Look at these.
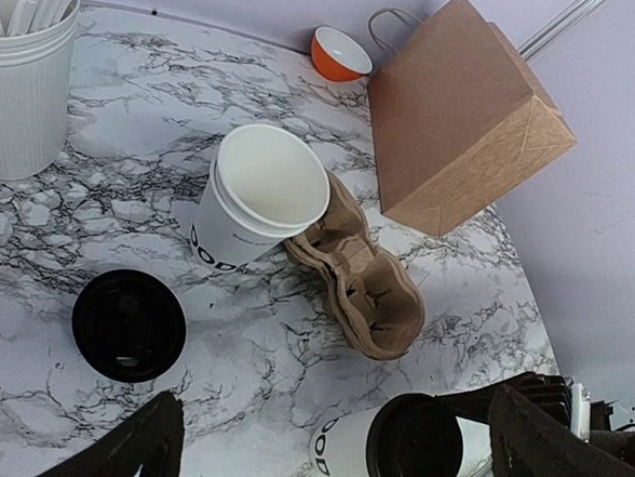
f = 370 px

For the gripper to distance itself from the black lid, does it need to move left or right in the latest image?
right
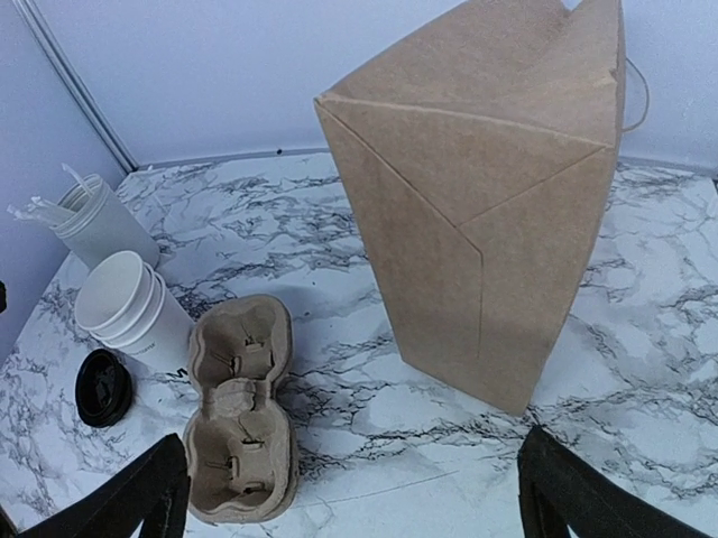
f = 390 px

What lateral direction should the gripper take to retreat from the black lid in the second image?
right
